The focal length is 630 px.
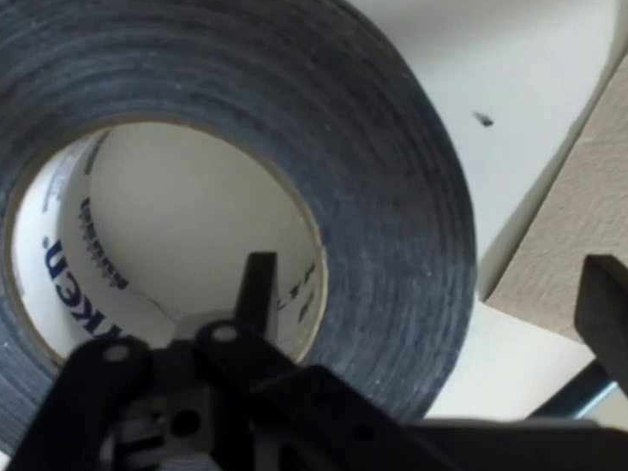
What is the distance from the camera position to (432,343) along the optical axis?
6.28 inches

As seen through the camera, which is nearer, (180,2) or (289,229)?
(180,2)

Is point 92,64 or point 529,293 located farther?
point 529,293

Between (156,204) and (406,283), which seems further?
(156,204)

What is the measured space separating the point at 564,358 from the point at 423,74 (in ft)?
0.343

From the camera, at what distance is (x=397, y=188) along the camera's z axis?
14.6 cm

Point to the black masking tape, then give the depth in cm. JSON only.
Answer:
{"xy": [193, 40], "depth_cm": 13.5}

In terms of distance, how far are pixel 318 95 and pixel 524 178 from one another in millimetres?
83

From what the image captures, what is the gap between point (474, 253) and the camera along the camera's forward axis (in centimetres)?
15.1

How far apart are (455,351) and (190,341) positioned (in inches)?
2.81

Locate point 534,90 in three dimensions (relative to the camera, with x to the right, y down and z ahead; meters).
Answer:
(0.064, -0.042, 0.182)

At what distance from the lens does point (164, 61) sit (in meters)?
0.138

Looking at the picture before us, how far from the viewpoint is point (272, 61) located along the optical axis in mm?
137

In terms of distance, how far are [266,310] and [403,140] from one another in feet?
0.162

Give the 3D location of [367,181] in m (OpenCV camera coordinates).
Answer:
(0.013, -0.013, 0.146)

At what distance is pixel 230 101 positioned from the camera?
0.461 feet

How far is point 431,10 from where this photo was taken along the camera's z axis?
176 mm

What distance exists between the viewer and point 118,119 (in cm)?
14.3
